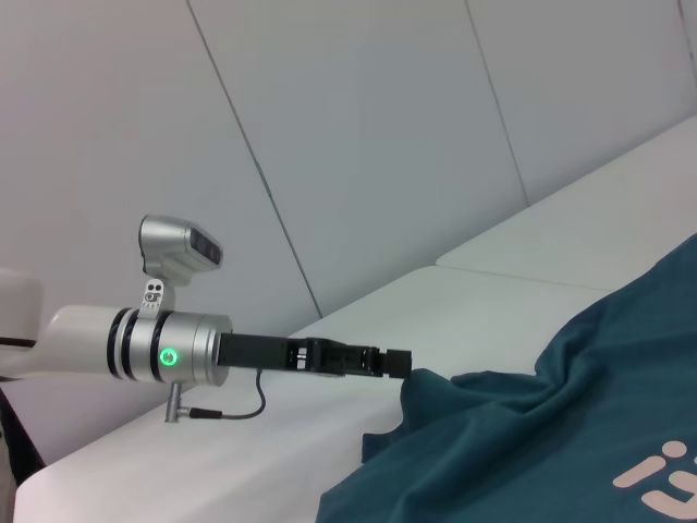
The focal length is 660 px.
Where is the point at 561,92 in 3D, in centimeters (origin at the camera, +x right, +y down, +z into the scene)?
(33.1, -27.6, 106.8)

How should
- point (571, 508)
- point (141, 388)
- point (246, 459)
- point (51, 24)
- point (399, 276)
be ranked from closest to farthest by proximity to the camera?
point (571, 508)
point (246, 459)
point (51, 24)
point (141, 388)
point (399, 276)

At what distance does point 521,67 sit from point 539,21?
75mm

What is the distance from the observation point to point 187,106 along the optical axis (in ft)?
2.845

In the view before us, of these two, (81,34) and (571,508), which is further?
(81,34)

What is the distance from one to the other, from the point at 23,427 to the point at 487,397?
0.636 m

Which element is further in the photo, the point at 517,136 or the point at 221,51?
the point at 517,136

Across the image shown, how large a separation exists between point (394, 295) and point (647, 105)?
58.9cm

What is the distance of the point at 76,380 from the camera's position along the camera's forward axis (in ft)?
2.833

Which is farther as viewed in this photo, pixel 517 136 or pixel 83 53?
pixel 517 136

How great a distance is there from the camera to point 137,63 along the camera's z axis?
837mm

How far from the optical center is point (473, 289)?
2.649 ft

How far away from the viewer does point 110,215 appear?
85.2 cm

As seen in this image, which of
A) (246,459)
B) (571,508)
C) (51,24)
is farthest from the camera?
(51,24)

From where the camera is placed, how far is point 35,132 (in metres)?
0.806

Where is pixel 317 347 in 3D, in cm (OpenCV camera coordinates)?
(-2.9, 6.4, 50.5)

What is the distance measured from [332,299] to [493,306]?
0.314 meters

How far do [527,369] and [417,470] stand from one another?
15.1 centimetres

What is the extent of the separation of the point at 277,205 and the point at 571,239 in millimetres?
399

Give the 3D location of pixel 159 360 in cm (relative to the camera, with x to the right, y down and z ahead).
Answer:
(-14.5, 7.1, 49.3)

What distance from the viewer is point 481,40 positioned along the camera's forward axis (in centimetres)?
100.4

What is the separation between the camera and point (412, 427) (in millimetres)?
532

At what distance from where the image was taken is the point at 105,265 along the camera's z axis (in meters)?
0.860
